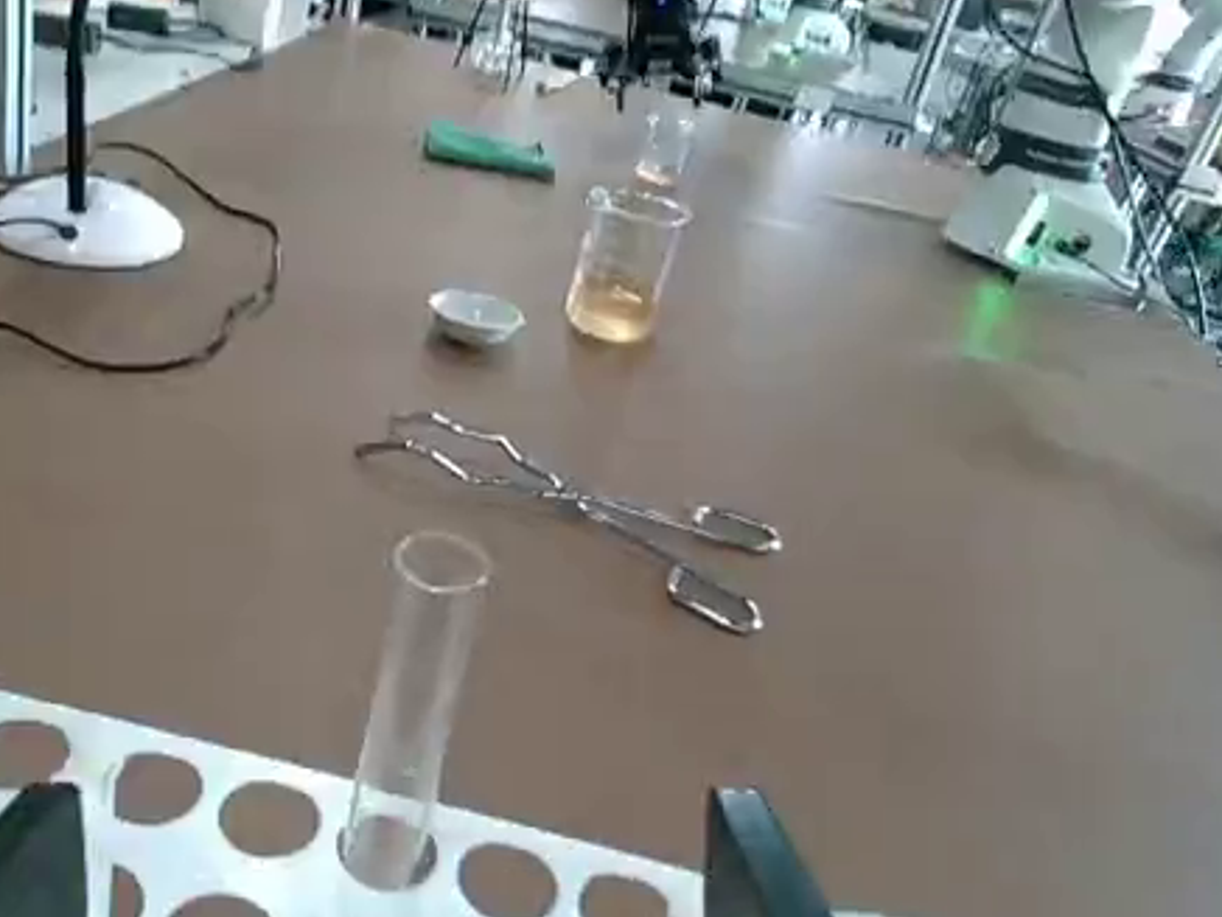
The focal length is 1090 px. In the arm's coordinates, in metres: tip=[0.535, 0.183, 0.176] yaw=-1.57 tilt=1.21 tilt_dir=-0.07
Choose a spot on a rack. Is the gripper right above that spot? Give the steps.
Rack: pixel (189, 870)
Going straight down, the gripper lands: below the picture
Gap right in the picture ≈ -0.037 m
Gap up in the picture ≈ 0.048 m
Picture right, in the arm's axes = (cos(yaw), sin(yaw)) = (cos(-1.57), sin(-1.57)) = (0.001, -1.000)
Picture up, in the arm's axes = (-sin(yaw), cos(yaw)) = (1.000, 0.001)
Move = gap right × picture right + gap up × picture up = -0.037 × (0.001, -1.000) + 0.048 × (1.000, 0.001) = (0.048, 0.037) m
New position = tip + move = (0.535, 0.183) + (0.048, 0.037) = (0.583, 0.220) m
Distance to move = √(0.048² + 0.037²) = 0.061 m
Lined up (within 0.02 m)? 0.061 ≥ 0.02, so no
